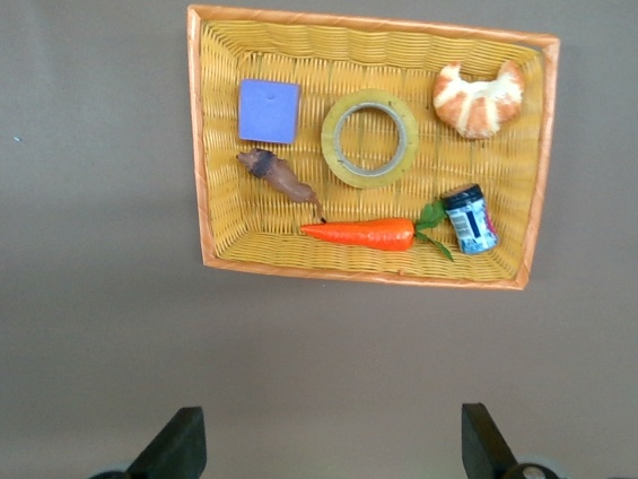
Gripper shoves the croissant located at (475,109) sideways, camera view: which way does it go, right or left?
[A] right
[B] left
A

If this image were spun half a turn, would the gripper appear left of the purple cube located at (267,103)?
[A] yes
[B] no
A

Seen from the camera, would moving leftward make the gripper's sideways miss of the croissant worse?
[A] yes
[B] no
A

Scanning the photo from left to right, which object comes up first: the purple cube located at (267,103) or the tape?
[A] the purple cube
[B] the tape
A

